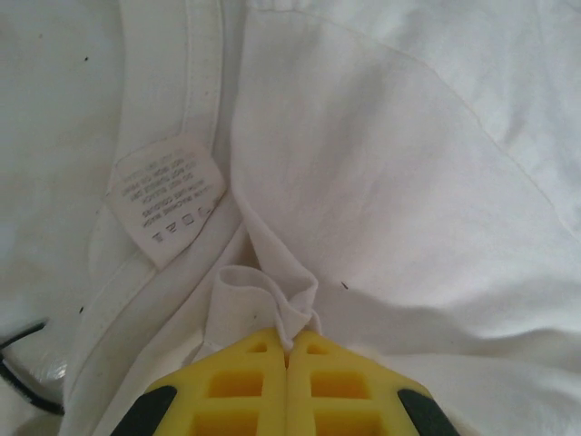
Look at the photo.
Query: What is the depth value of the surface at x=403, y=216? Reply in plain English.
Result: The distance from the camera to the surface at x=403, y=216 comes out to 13.7cm.
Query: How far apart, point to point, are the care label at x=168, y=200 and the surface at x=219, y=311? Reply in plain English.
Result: The 3D distance between the care label at x=168, y=200 and the surface at x=219, y=311 comes to 3.8cm.
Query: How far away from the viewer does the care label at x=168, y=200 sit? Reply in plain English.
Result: From the lens, the care label at x=168, y=200 is about 11.2cm away.
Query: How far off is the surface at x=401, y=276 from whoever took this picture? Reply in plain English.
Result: The surface at x=401, y=276 appears at a camera distance of 13.9cm.
